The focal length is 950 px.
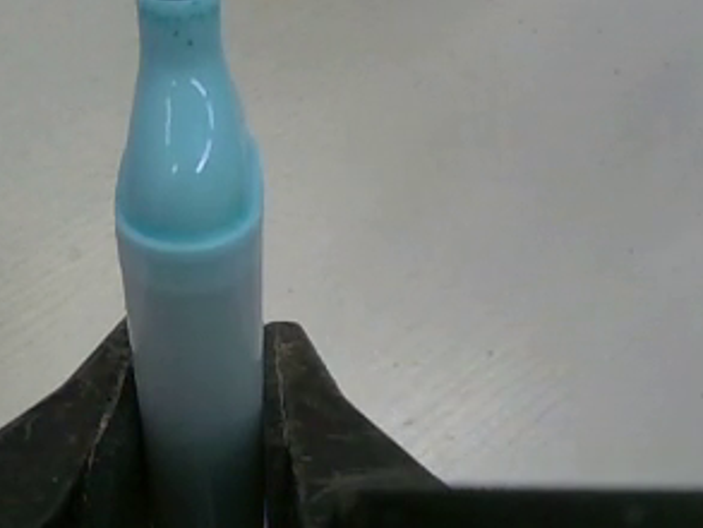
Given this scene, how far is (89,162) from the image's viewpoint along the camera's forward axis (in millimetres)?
294

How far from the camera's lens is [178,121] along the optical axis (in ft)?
0.276

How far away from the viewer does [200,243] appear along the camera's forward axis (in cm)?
8.7

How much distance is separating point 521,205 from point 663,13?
10.7cm

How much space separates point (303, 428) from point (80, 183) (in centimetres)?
21.5

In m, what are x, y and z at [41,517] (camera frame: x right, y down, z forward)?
(-0.023, 0.019, 0.070)

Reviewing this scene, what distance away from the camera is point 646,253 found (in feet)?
1.185

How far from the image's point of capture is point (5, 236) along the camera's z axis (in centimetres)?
28.1

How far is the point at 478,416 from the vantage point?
32.6 cm

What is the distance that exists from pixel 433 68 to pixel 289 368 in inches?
9.61

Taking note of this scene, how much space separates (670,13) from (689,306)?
11.7cm

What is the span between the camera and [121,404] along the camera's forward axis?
104 millimetres

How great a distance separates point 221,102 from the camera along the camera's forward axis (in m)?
0.086

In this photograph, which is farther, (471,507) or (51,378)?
(51,378)

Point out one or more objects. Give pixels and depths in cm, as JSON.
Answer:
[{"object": "light blue marker", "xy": [190, 226], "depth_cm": 8.6}]

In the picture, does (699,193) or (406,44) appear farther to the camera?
(699,193)

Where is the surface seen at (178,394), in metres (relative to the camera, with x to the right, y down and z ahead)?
(-0.019, 0.014, 0.100)

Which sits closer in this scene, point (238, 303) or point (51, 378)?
point (238, 303)
